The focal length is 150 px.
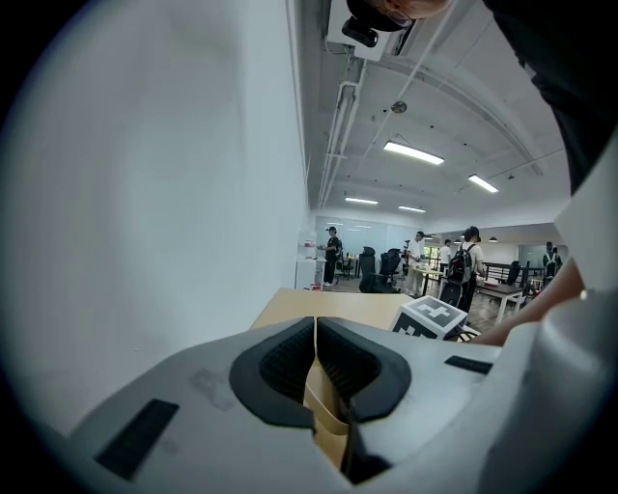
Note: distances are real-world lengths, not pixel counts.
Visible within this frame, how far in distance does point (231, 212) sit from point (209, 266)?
149mm

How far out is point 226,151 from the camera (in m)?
0.274

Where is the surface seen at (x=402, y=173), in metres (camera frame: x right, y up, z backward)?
(2.581, 2.095, -3.504)

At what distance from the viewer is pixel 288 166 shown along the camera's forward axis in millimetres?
934

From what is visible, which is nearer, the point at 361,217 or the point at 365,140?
the point at 365,140

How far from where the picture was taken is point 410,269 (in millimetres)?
3134

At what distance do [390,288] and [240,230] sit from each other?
8.594 ft

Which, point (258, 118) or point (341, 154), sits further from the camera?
point (341, 154)

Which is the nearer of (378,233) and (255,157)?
(255,157)

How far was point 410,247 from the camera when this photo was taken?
10.803 feet

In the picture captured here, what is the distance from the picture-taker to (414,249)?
320.8 cm

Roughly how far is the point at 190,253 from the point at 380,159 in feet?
13.634

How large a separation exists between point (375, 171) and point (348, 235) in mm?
2060

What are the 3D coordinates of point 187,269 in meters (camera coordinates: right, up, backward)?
(-0.218, -0.041, -0.211)

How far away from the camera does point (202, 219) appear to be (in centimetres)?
24.1

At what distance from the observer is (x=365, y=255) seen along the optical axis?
241.0 cm

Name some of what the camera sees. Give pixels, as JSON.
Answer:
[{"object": "paper strip", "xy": [323, 415]}]

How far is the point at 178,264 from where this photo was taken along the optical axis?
188 millimetres
